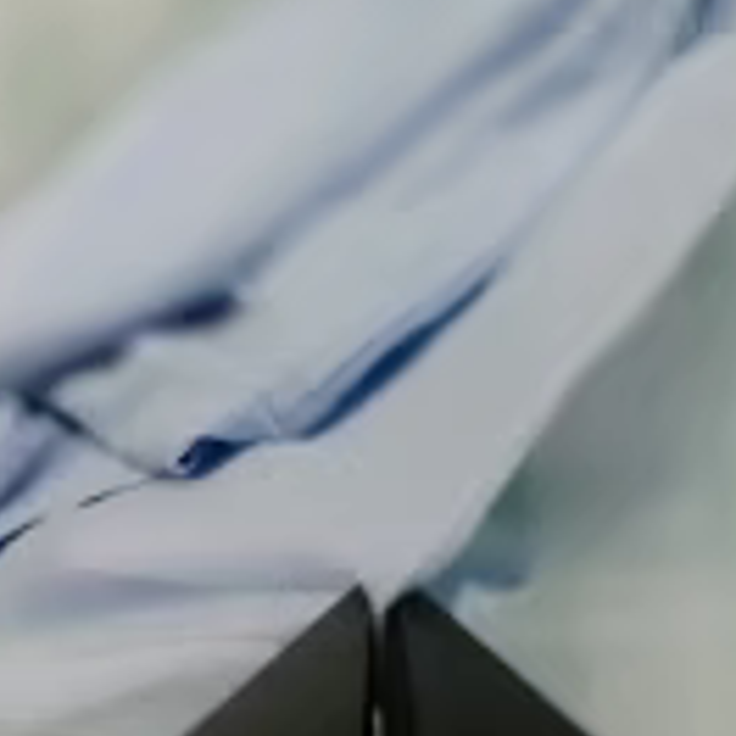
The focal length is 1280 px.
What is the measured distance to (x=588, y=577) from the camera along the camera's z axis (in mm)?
367

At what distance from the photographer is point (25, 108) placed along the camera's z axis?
459mm

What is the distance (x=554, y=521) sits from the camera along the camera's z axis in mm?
371

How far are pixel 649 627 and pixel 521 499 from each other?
51 millimetres

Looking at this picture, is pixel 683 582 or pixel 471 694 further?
pixel 683 582

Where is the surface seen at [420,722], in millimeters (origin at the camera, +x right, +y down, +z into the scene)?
(6, 43, 155)

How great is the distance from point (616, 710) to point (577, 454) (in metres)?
0.07

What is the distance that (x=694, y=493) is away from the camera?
353 mm

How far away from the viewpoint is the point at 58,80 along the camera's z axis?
0.45 metres

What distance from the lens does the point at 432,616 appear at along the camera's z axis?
0.18 m

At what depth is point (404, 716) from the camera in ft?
0.56

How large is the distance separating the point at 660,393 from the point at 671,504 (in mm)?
31

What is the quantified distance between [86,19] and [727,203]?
0.23 m

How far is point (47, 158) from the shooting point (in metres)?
0.45

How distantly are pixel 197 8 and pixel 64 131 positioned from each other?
6.7 centimetres

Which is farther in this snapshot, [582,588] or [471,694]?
[582,588]

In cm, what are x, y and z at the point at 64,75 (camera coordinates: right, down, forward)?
(-10.7, -10.3, 45.0)

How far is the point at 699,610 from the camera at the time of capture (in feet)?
1.16

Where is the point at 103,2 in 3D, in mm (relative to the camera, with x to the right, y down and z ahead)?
(-92, -127, 443)

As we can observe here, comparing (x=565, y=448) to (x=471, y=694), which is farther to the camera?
(x=565, y=448)

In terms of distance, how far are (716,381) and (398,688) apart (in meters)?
0.20
